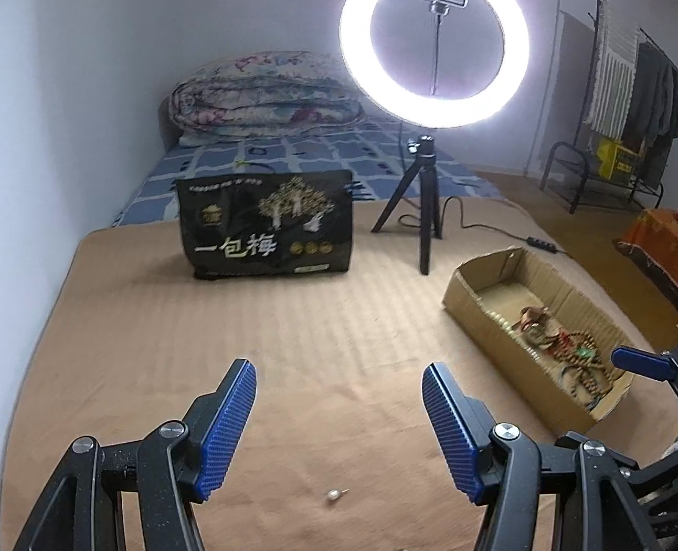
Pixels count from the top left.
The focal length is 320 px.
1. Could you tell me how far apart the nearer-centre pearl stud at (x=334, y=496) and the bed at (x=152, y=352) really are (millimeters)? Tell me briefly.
The estimated distance from the bed at (x=152, y=352) to the nearer-centre pearl stud at (x=334, y=496) is 263mm.
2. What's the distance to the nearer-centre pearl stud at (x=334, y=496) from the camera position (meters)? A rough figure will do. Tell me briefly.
The distance from the camera to the nearer-centre pearl stud at (x=334, y=496) is 0.23m.
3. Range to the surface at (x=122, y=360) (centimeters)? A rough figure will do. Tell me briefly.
The depth of the surface at (x=122, y=360) is 32cm.
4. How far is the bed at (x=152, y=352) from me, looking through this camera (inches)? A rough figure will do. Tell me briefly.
Seen from the camera, the bed at (x=152, y=352) lies at a depth of 13in.
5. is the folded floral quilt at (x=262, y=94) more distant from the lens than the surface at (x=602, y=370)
yep
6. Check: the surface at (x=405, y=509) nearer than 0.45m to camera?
yep
